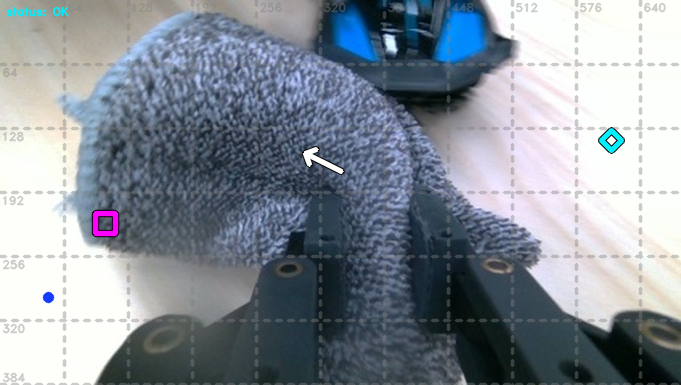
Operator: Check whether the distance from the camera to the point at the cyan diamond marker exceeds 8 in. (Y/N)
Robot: N
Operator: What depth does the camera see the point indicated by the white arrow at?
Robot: 3.5 in.
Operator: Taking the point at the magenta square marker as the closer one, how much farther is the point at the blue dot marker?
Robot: The point at the blue dot marker sits 1.5 in further back.
